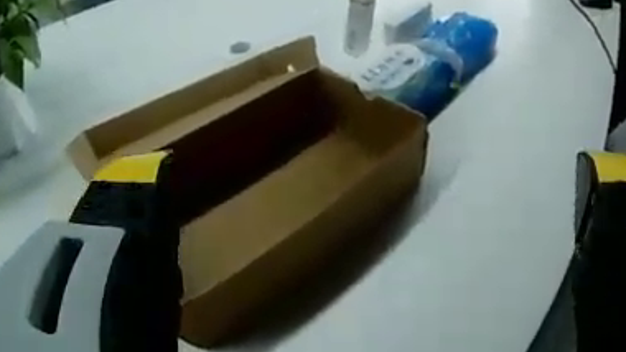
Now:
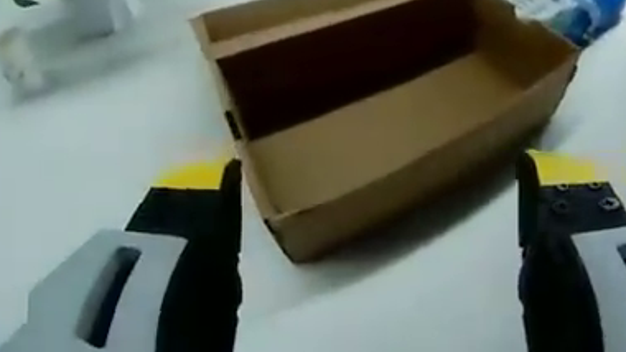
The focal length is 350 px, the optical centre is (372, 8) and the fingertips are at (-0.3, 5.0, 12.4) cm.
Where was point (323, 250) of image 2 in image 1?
[221, 336]
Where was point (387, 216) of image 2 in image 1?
[264, 301]
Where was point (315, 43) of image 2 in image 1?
[189, 144]
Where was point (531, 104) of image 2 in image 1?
[386, 175]
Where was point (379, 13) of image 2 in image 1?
[241, 109]
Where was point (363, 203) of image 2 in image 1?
[241, 289]
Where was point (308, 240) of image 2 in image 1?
[208, 328]
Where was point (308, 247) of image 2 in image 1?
[210, 334]
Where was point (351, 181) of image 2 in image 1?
[230, 269]
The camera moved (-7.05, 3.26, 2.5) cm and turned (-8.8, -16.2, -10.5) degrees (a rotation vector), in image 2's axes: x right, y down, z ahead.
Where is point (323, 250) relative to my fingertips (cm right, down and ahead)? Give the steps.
Match in image 1: (221, 336)
Lens distortion: too large to triangulate
Estimated depth ≈ 20.5 cm
Right of the camera ≈ -3.5 cm
Down from the camera ≈ 17.5 cm
Offset = (right, down, depth) - fingertips = (-3.5, 17.5, 20.5) - (-0.3, 5.0, 12.4) = (-3.2, 12.5, 8.1) cm
Would closing now pinch that exact spot? no
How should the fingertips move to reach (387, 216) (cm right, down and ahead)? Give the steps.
Match in image 1: (264, 301)
Lens distortion: too large to triangulate
Estimated depth ≈ 21.9 cm
Right of the camera ≈ 1.1 cm
Down from the camera ≈ 15.0 cm
Offset = (right, down, depth) - fingertips = (1.1, 15.0, 21.9) - (-0.3, 5.0, 12.4) = (1.4, 10.0, 9.5) cm
Would closing now pinch that exact spot? no
